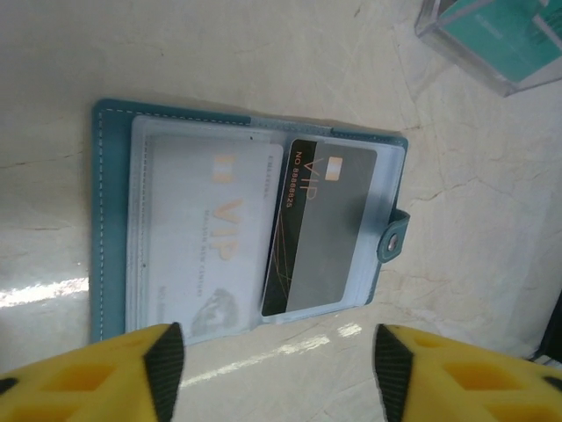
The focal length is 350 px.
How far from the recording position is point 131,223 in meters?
0.121

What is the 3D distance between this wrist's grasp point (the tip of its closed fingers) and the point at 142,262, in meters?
0.062

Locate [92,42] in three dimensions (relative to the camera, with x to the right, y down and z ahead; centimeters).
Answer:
(-5.8, -5.4, 10.8)

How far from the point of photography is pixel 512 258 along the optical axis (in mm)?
325

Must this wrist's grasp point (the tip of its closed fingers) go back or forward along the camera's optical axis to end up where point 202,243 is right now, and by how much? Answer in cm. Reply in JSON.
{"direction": "forward", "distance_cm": 4.5}

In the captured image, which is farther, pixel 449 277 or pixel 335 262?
pixel 449 277

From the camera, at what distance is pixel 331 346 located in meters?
0.222

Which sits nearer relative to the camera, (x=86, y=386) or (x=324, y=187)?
(x=86, y=386)

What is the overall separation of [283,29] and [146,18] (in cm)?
5.4

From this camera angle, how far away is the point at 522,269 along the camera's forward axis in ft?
1.138

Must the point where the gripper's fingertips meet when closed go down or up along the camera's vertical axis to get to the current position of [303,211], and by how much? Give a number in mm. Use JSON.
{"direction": "up", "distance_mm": 35}

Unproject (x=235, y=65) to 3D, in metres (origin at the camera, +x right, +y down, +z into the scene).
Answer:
(-0.016, -0.057, 0.134)

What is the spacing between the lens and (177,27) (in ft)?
0.392

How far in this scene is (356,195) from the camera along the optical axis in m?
0.174

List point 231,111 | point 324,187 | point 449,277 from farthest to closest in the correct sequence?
1. point 449,277
2. point 324,187
3. point 231,111

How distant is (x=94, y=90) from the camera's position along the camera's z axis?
0.369ft

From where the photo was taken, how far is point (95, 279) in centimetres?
12.5

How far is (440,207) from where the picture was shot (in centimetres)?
23.6

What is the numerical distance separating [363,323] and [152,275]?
0.157 meters

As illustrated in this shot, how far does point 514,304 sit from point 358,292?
0.271 m

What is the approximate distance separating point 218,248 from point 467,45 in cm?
17.1

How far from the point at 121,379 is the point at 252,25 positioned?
126 mm

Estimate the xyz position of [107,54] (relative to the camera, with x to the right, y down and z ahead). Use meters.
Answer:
(-0.055, -0.051, 0.111)

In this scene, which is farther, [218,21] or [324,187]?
[324,187]

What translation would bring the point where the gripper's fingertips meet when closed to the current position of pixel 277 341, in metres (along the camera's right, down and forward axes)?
(0.000, 0.038, 0.102)

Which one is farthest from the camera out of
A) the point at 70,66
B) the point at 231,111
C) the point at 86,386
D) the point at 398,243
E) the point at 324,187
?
the point at 398,243

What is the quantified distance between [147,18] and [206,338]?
12.8 cm
